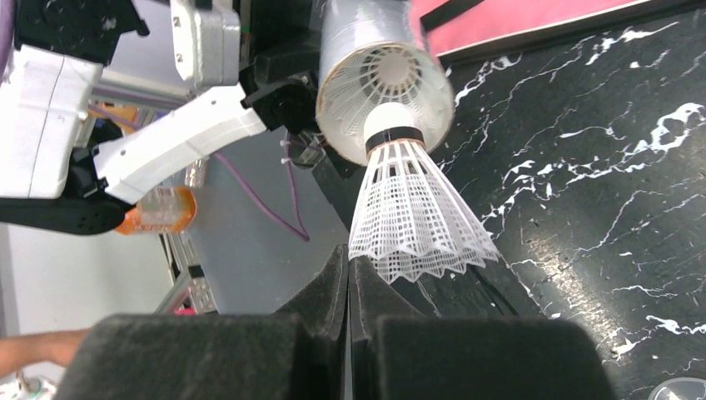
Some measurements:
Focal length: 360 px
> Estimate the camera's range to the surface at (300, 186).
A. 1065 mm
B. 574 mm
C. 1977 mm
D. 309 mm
B
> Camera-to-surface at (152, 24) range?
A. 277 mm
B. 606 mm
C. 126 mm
B
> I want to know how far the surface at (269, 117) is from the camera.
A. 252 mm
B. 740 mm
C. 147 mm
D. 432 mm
D
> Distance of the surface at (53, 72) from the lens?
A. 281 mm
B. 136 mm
A
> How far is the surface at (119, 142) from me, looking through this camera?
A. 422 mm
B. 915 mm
A
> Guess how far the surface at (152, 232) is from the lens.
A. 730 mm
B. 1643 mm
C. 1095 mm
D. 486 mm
A
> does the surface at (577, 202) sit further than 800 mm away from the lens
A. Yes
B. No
B
